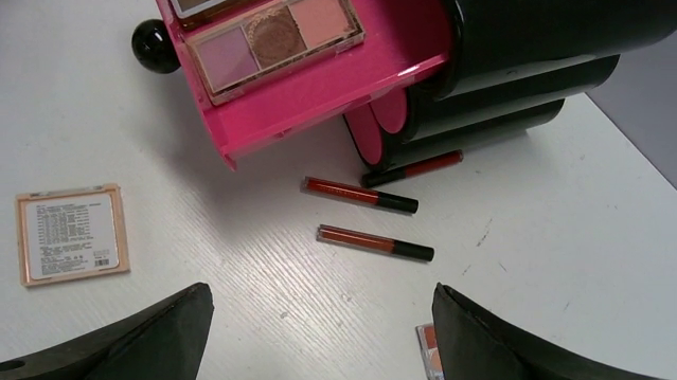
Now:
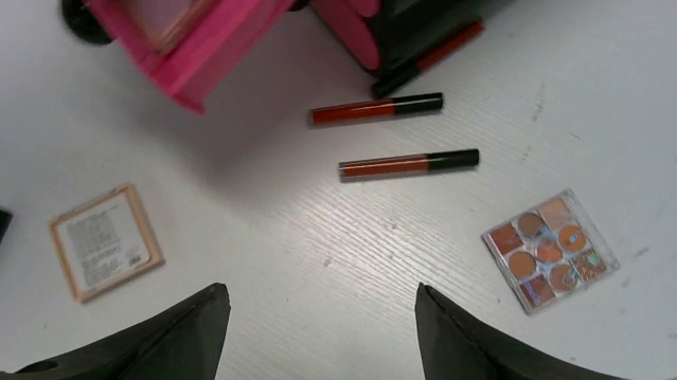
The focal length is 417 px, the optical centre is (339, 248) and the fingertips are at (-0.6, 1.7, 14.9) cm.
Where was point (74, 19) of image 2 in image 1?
[145, 47]
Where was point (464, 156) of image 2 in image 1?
[422, 251]
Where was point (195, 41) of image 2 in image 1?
[248, 105]
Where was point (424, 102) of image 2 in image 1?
[402, 203]
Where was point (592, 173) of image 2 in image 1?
[509, 301]
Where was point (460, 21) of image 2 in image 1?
[448, 151]
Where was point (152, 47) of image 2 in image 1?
[209, 95]
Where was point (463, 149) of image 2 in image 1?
[422, 245]
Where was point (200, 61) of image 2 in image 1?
[262, 137]
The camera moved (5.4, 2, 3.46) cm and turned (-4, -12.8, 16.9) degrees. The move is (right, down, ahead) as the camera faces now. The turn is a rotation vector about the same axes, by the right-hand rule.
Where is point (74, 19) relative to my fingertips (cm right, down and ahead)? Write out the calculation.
In image 1: (145, 47)
Lens distortion: small
With the camera's turn undone = (145, 47) rotated by (4, 12.8, -16.9) degrees = (194, 79)
Parallax in x = 194 - 74 = 120 px
Pixels from centre = 194 - 339 = -145 px
Depth = (focal length * move right - pixels from centre * move ahead) / parallax = (417 * 5.4 - (-145) * 3.46) / 120 = (2251.8 - (-501.7)) / 120 = 2753.5 / 120 = 22.9 cm
Right of the camera: about -14.8 cm
Down from the camera: about -12.8 cm
From the fingertips = (right, down, depth) - fingertips = (-14.8, -12.8, 22.9) - (-0.6, 1.7, 14.9) = (-14.2, -14.5, 8.0) cm
Between the fingers? no
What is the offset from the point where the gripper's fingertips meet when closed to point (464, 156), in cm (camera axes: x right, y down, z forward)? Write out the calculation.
In image 1: (422, 251)
Lens distortion: small
With the camera's turn undone = (422, 251) rotated by (4, 12.8, -16.9) degrees = (517, 181)
Parallax in x = 517 - 464 = 53 px
Pixels from centre = 517 - 339 = 178 px
Depth = (focal length * move right - pixels from centre * move ahead) / parallax = (417 * 5.4 - 178 * 3.46) / 53 = (2251.8 - 615.88) / 53 = 1635.92 / 53 = 30.9 cm
Right of the camera = (x - centre x) * depth / focal length = (464 - 339) * 30.9 / 417 = 9.3 cm
Down from the camera = (y - centre y) * depth / focal length = (156 - 248) * 30.9 / 417 = -6.8 cm
From the fingertips = (right, down, depth) - fingertips = (9.3, -6.8, 30.9) - (-0.6, 1.7, 14.9) = (9.9, -8.5, 16.0) cm
Between the fingers? no
